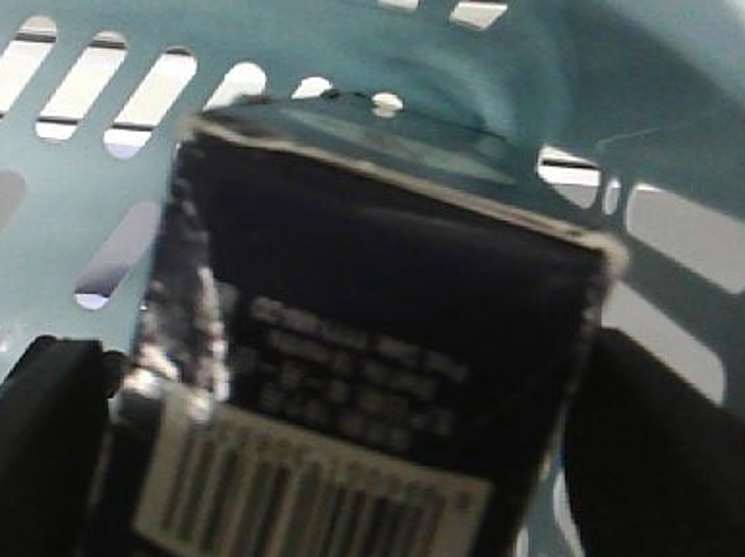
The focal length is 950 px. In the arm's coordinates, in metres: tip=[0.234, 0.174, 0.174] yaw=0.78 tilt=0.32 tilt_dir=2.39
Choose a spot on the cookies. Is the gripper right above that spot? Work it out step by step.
Cookies: pixel (355, 351)
Spot straight below the gripper: (333, 406)
Gap right in the picture ≈ 0.001 m
Gap up in the picture ≈ 0.016 m
Picture right, in the arm's axes = (cos(yaw), sin(yaw)) = (cos(0.78), sin(0.78)) = (0.711, 0.703)
Picture up, in the arm's axes = (-sin(yaw), cos(yaw)) = (-0.703, 0.711)
Move = gap right * picture right + gap up * picture up = 0.001 * (0.711, 0.703) + 0.016 * (-0.703, 0.711) = (-0.011, 0.012) m
Target = tip + move = (0.234, 0.174) + (-0.011, 0.012) = (0.223, 0.186) m
Length of the move = sqrt((-0.011)^2 + 0.012^2) = 0.016 m
Lined up (within 0.02 m)? 0.016 < 0.02, so yes
